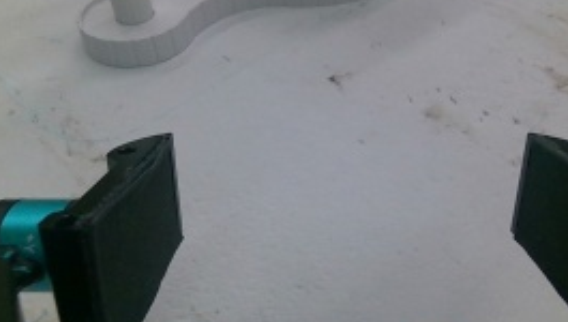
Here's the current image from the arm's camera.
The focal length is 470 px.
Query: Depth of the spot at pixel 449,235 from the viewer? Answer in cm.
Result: 17.2 cm.
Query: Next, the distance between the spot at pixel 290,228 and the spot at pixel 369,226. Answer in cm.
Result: 3.0 cm.
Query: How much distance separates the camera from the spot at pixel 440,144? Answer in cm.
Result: 20.2 cm.
